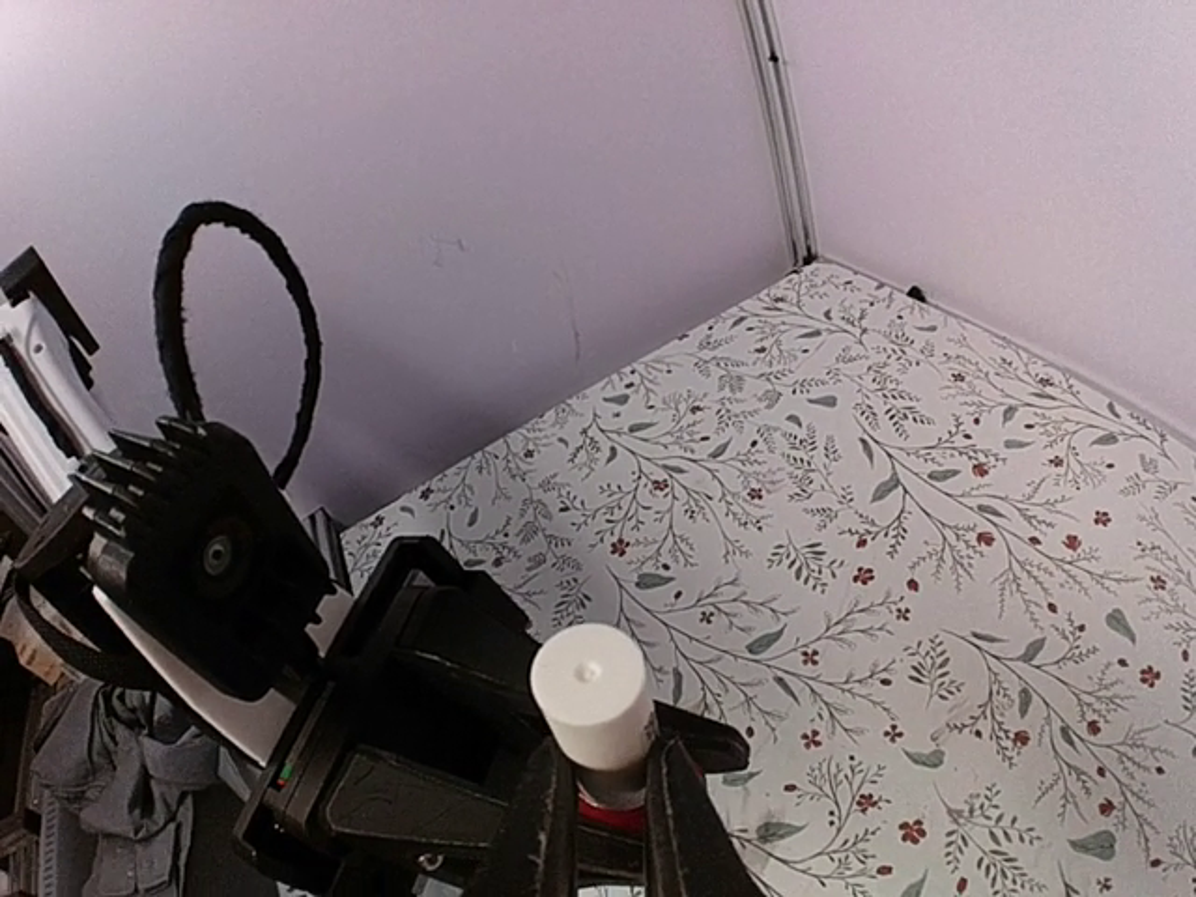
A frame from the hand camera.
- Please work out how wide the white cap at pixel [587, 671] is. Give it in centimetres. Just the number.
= 1.3
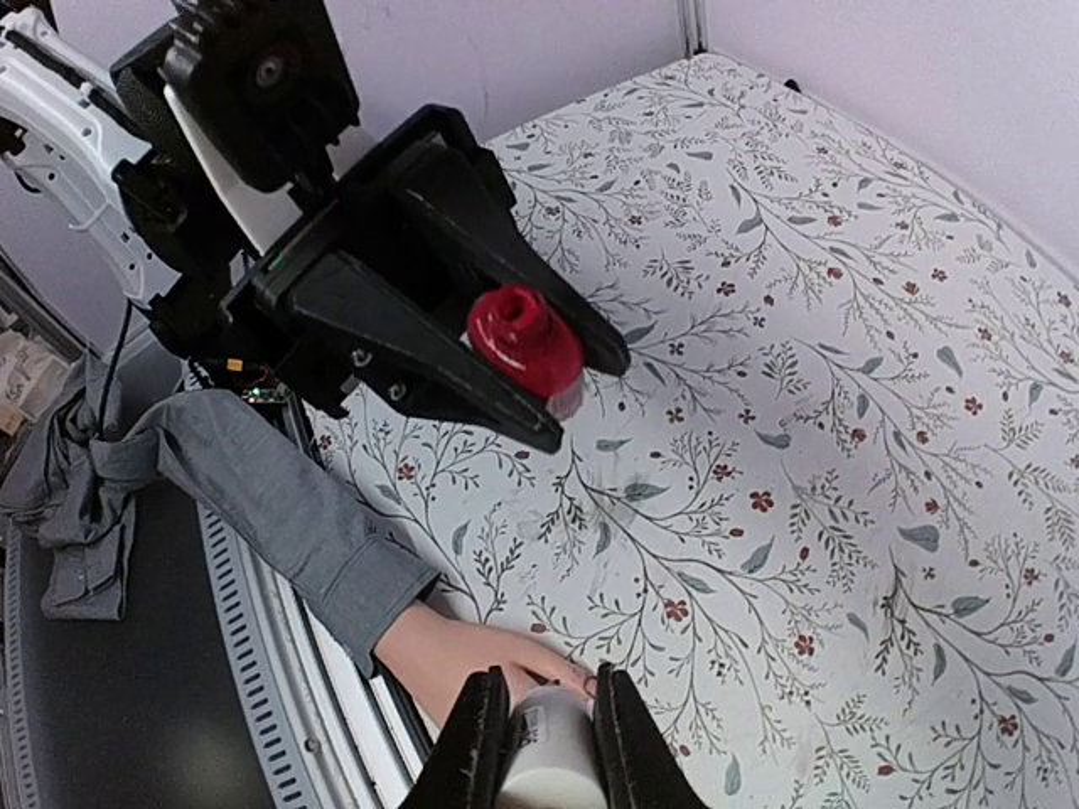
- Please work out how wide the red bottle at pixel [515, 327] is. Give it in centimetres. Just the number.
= 1.8
